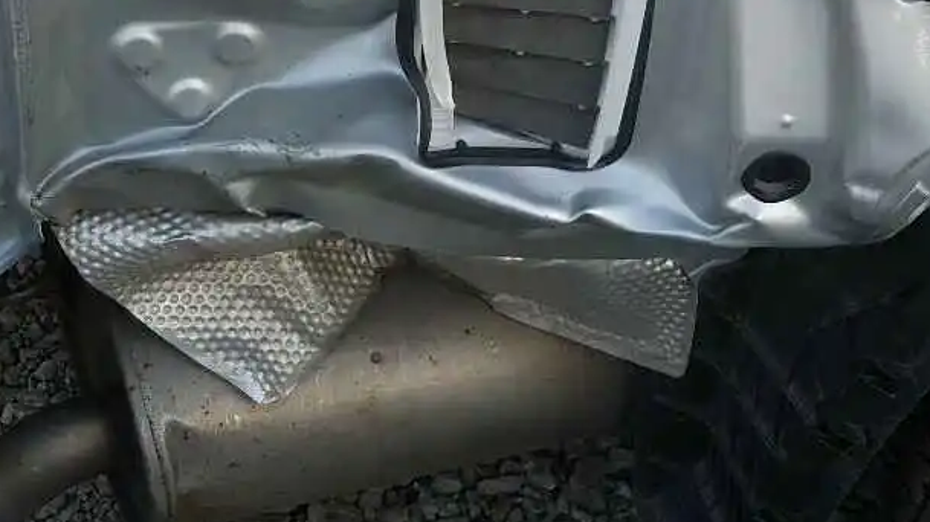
From where the picture was taken, the silver heat shield is about 1.66 m away.
